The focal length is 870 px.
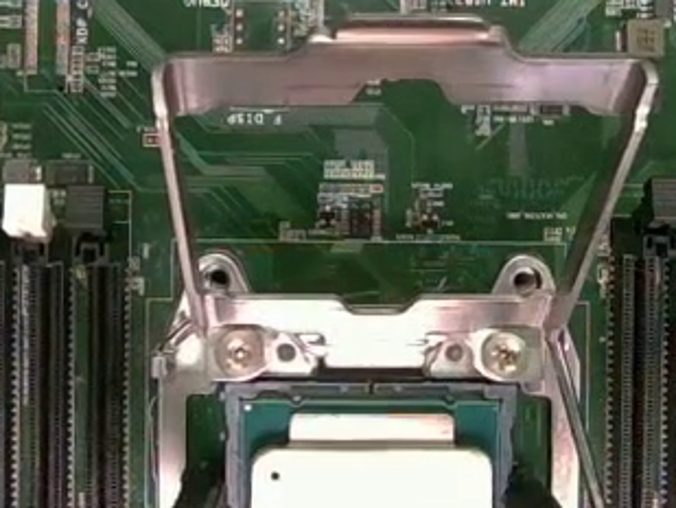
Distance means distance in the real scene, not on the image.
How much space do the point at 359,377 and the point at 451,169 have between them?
0.133 ft

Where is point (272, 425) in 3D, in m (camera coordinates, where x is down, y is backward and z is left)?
(0.030, -0.152, 0.011)

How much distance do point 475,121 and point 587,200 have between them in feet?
0.081

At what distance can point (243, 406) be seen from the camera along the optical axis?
15.2 cm

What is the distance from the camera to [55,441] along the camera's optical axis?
155 mm

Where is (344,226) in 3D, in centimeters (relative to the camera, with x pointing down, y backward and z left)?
(-0.5, -15.7, -0.1)

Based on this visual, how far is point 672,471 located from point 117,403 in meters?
0.100

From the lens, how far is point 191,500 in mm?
139

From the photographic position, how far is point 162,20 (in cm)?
15.4

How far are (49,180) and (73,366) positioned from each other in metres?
0.034

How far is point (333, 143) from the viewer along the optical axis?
0.156 m

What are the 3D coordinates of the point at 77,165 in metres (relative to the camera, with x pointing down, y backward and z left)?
(-0.016, -0.154, 0.047)

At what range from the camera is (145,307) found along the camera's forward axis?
15.6 cm

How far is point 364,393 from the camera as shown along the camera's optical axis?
0.153 m

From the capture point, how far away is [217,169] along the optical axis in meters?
0.156

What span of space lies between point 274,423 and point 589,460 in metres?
0.057

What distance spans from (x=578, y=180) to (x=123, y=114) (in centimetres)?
8.3

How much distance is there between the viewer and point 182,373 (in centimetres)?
15.6
